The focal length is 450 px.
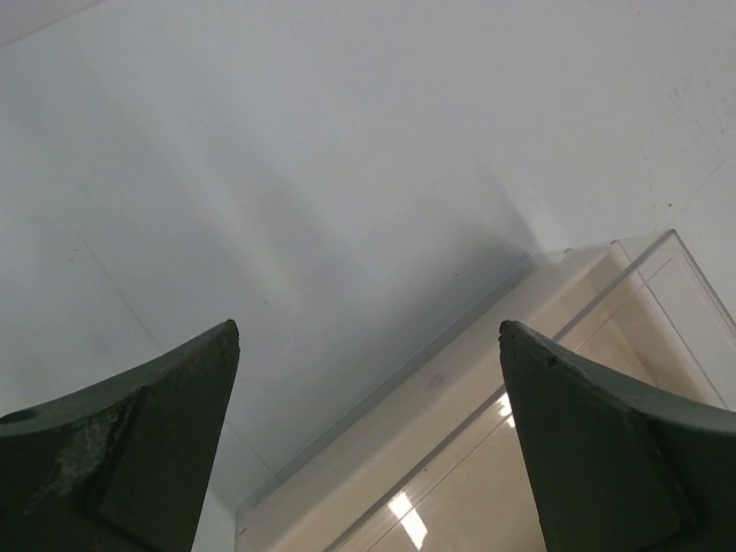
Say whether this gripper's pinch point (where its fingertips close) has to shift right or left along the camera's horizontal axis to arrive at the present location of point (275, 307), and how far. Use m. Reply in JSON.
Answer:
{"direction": "left", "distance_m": 0.051}

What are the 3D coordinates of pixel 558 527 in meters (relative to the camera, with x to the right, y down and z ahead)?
(0.044, 0.058, 0.104)

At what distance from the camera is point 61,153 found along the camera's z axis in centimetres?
22.1

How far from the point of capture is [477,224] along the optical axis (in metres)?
0.283

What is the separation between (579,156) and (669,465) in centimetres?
28.6

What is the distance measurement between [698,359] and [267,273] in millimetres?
231

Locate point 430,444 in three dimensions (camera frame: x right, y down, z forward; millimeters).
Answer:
(29, 81, 220)

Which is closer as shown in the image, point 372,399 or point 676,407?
point 676,407

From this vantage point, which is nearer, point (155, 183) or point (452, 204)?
point (155, 183)

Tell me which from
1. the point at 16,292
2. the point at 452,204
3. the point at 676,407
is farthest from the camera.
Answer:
the point at 452,204

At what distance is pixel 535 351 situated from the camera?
0.388 feet

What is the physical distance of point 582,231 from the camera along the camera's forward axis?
0.305m

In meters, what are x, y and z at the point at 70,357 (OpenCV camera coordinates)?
(-0.147, 0.038, 0.218)

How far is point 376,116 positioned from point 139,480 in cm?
23.3

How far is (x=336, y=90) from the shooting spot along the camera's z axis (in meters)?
0.263

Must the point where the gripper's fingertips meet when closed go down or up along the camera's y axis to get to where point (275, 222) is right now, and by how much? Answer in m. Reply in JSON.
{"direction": "up", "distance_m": 0.049}

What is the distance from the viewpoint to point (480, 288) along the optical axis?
0.282 meters

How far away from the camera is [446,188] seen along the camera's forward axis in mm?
279

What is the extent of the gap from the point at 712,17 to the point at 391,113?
28.7 centimetres

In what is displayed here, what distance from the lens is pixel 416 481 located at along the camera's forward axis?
8.53 inches

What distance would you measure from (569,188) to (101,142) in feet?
0.930

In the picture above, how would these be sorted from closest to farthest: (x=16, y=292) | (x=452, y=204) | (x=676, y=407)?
(x=676, y=407), (x=16, y=292), (x=452, y=204)

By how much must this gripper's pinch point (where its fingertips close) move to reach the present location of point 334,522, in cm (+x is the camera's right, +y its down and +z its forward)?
(-1.5, 9.3, 5.4)

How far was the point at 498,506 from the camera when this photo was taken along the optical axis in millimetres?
229

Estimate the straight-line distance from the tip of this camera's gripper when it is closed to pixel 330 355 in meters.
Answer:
0.109

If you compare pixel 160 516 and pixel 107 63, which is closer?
pixel 160 516

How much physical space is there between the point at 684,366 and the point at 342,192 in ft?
0.689
